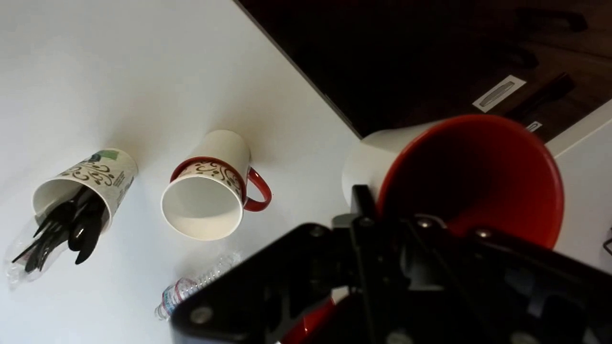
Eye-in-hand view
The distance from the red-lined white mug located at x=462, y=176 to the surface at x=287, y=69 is 30.1 centimetres.
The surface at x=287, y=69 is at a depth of 45.3 centimetres.
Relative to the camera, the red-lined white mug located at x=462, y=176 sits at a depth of 21.3 centimetres.
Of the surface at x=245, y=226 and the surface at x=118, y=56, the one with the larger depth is the surface at x=245, y=226.
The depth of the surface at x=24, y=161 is 50.4 centimetres.
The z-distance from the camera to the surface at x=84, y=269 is 60.5 centimetres.
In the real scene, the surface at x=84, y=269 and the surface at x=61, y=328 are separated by 16.8 centimetres, point to point.
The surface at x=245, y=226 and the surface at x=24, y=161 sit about 33.0 centimetres from each other.
